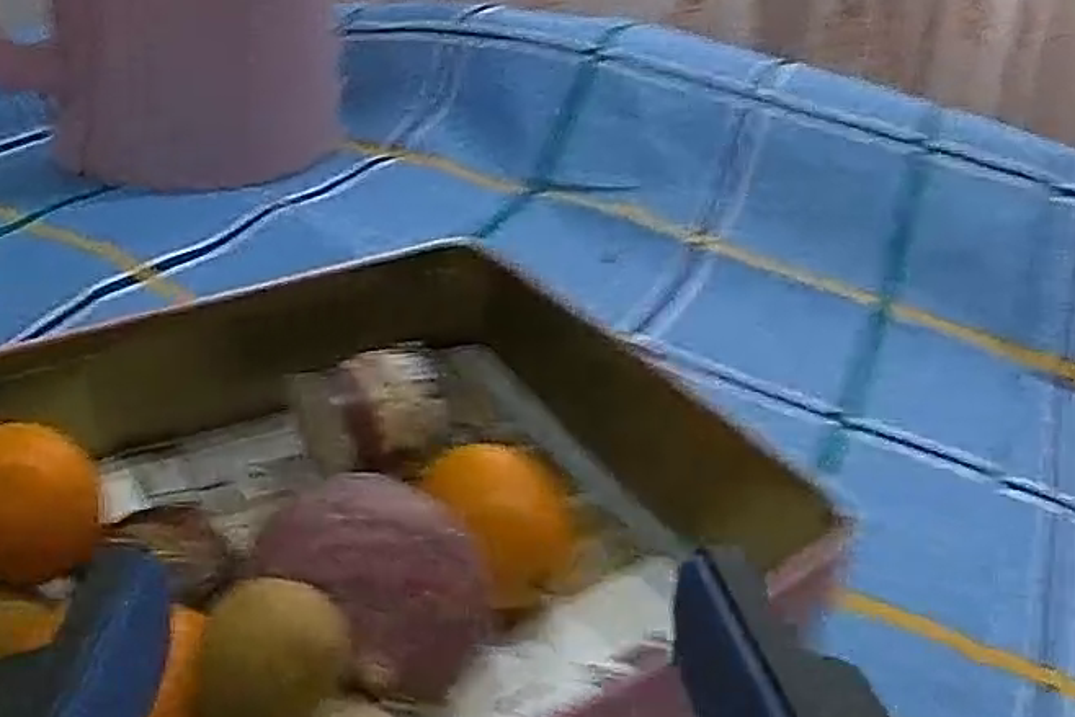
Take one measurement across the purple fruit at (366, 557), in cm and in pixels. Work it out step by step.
Actual size ≈ 4.4 cm
Endpoints: (304, 493), (468, 662)
Apparent size = √((468 − 304)² + (662 − 493)²) = 235 px
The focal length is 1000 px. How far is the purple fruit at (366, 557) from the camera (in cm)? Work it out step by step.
Depth = focal length × actual size ÷ apparent size = 1000 × 4.4 ÷ 235 = 18.7 cm
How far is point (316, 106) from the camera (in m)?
0.45
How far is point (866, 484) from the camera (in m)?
0.27
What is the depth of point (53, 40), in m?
0.41
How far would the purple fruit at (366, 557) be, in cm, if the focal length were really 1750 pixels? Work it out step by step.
Depth = focal length × actual size ÷ apparent size = 1750 × 4.4 ÷ 235 = 32.8 cm
